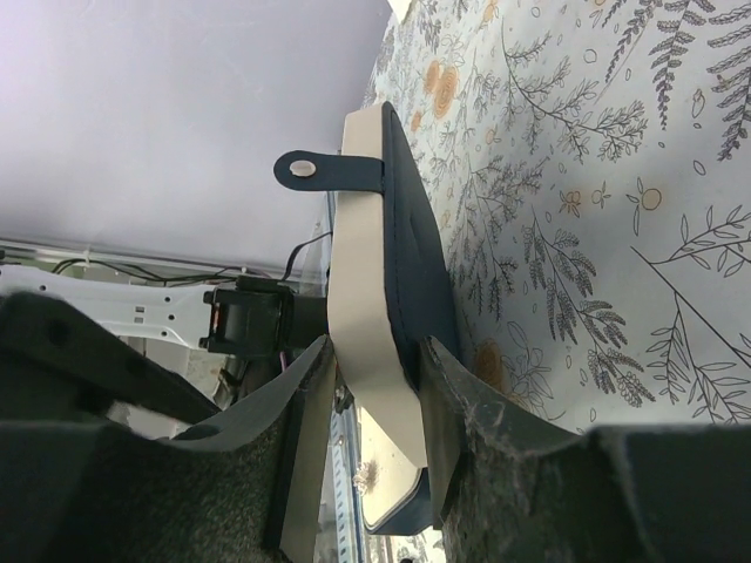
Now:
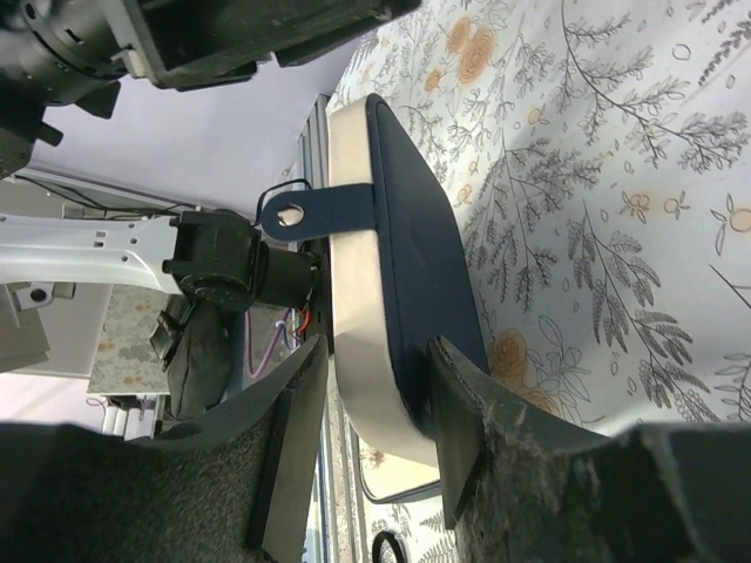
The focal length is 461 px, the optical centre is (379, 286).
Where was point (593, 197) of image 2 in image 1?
[538, 201]
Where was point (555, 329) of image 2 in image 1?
[521, 332]
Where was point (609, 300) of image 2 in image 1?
[559, 296]
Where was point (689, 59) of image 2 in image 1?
[596, 60]
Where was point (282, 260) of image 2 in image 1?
[306, 304]
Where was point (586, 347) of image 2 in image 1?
[545, 346]
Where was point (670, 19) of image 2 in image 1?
[579, 29]
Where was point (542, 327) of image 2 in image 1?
[511, 333]
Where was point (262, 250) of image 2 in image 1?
[288, 301]
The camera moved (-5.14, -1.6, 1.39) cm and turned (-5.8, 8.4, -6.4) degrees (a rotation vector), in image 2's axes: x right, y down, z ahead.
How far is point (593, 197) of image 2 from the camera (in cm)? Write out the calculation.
Match in image 1: (538, 201)
Lens distortion: small
Without the rotation = (538, 201) rotated by (5.8, -8.4, 6.4) degrees = (479, 171)
Parallax in x = 479 - 593 = -114 px
Pixels from centre = 479 - 379 = 100 px
Depth = (focal length × move right - pixels from centre × move ahead) / parallax = (461 × (-5.14) - 100 × 1.39) / (-114) = (-2369.54 - 139) / (-114) = -2508.54 / (-114) = 22.0 cm
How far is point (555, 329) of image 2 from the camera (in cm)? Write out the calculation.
Match in image 1: (521, 332)
Lens distortion: small
Without the rotation = (521, 332) rotated by (5.8, -8.4, 6.4) degrees = (446, 296)
Parallax in x = 446 - 555 = -109 px
Pixels from centre = 446 - 379 = 67 px
Depth = (focal length × move right - pixels from centre × move ahead) / parallax = (461 × (-5.14) - 67 × 1.39) / (-109) = (-2369.54 - 93.13) / (-109) = -2462.67 / (-109) = 22.6 cm
